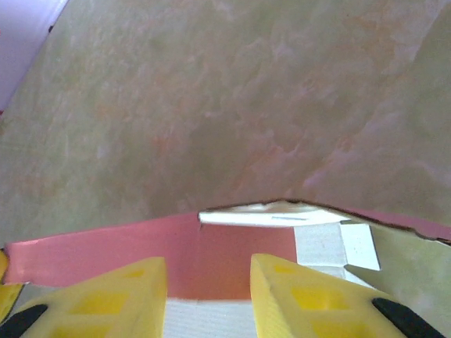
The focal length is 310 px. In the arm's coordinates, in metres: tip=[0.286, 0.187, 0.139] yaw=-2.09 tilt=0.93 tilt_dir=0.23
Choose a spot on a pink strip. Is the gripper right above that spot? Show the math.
Pink strip: pixel (202, 254)
Where the gripper would land: (350, 237)
Error right in the picture ≈ -0.026 m
Error up in the picture ≈ 0.000 m
Picture right, in the arm's axes = (cos(yaw), sin(yaw)) = (cos(-2.09), sin(-2.09)) = (-0.496, -0.868)
Picture up, in the arm's axes = (-sin(yaw), cos(yaw)) = (0.868, -0.496)
Move = error right · picture right + error up · picture up = -0.026 · (-0.496, -0.868) + 0.000 · (0.868, -0.496) = (0.013, 0.023) m
Target = tip + move = (0.286, 0.187) + (0.013, 0.023) = (0.299, 0.210) m
Distance to move = √(0.013² + 0.023²) = 0.026 m
Lined up (within 0.02 m)? 0.026 ≥ 0.02, so no
